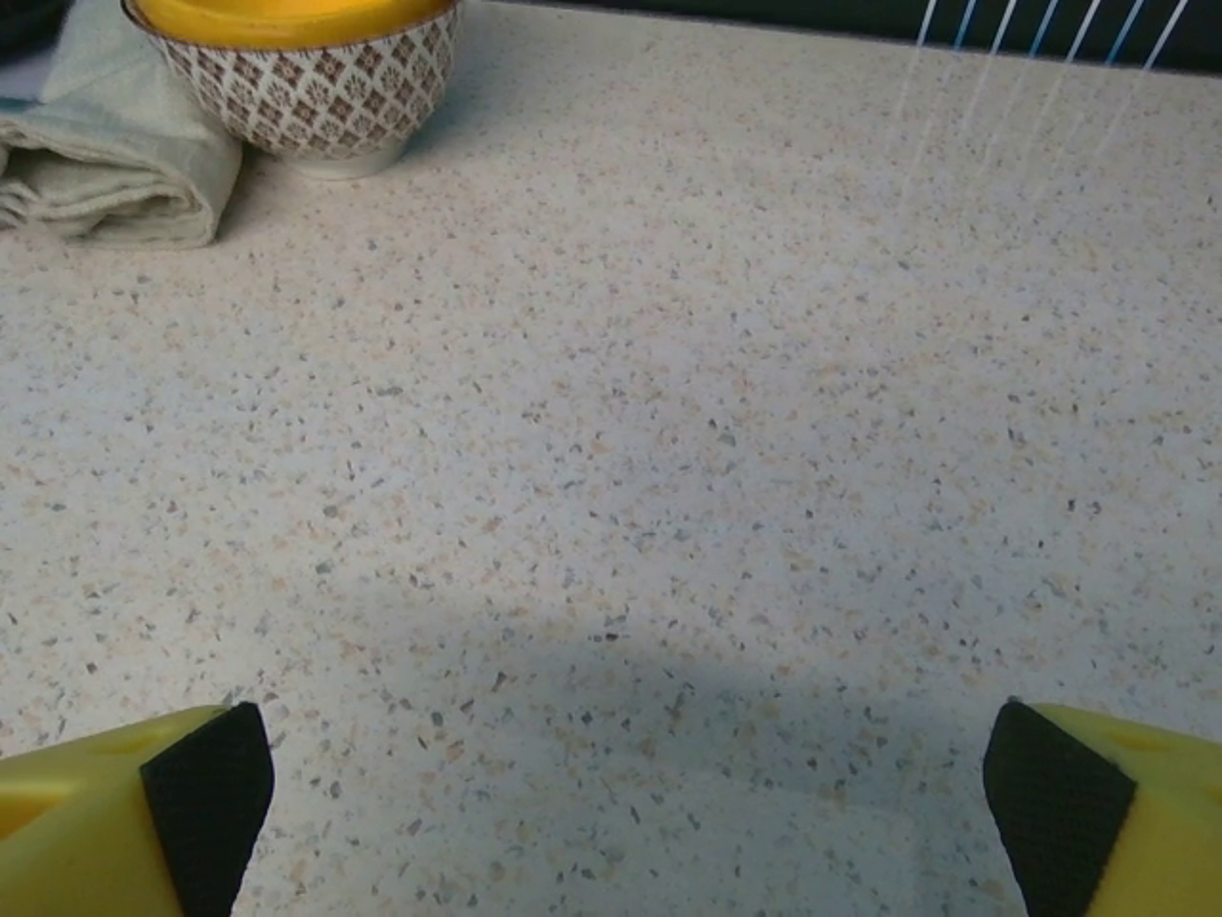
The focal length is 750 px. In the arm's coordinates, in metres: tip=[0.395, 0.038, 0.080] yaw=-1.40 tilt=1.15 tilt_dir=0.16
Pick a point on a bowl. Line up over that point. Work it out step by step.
Bowl: at (337, 109)
Where the gripper would land: (615, 864)
Offset right in the picture: about -0.095 m
Offset up in the picture: about 0.221 m
Picture right, in the arm's axes = (cos(yaw), sin(yaw)) = (cos(-1.40), sin(-1.40)) = (0.170, -0.985)
Picture up, in the arm's axes = (-sin(yaw), cos(yaw)) = (0.985, 0.170)
Move = offset right * picture right + offset up * picture up = -0.095 * (0.170, -0.985) + 0.221 * (0.985, 0.170) = (0.202, 0.131) m
Goal = tip + move = (0.395, 0.038) + (0.202, 0.131) = (0.597, 0.169) m
Length of the move = sqrt(0.202^2 + 0.131^2) = 0.241 m
Lined up already (within 0.02 m)? 0.241 >= 0.02, so no
